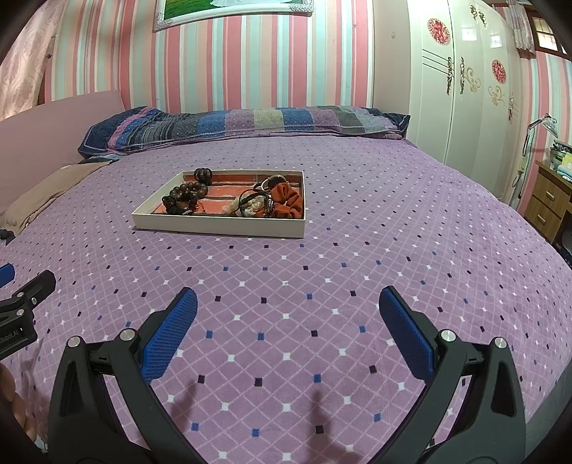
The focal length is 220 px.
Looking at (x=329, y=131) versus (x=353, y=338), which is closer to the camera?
(x=353, y=338)

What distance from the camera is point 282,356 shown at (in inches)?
7.32

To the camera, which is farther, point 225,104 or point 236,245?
point 225,104

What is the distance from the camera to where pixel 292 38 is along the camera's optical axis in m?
1.308

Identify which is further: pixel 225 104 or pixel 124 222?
pixel 225 104

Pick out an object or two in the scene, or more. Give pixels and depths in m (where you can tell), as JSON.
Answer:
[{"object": "dark bead bracelet", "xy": [188, 191]}, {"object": "wooden nightstand", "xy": [547, 203]}, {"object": "orange scrunchie", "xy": [286, 200], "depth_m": 0.406}, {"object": "white wardrobe", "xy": [465, 89]}]

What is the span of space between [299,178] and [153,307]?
440mm

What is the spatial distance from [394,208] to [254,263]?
0.329m

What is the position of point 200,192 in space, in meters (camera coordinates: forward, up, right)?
(0.477, 0.081, -0.194)

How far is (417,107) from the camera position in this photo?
1105mm

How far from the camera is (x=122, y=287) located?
0.804 feet

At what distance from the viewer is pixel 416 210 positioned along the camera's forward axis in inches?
17.21

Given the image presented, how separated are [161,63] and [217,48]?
1.733ft

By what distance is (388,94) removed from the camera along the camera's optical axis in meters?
1.342

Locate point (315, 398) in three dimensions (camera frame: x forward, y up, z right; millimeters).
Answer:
(150, -150, 26)

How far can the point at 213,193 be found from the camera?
505 millimetres

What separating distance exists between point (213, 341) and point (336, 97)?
193.9 centimetres

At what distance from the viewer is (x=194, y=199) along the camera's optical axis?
1.404 ft
